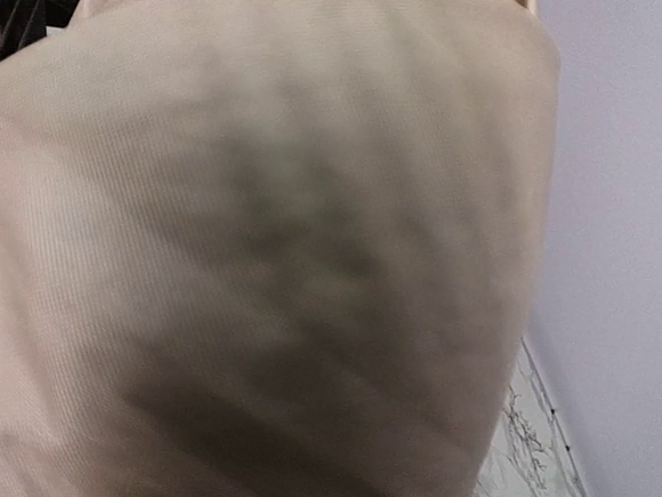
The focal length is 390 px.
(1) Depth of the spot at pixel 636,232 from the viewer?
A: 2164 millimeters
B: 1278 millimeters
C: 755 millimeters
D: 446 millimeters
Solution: D
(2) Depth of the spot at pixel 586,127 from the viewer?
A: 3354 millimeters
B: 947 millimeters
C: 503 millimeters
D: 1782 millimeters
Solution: C
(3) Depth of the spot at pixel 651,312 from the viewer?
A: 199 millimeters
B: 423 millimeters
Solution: B
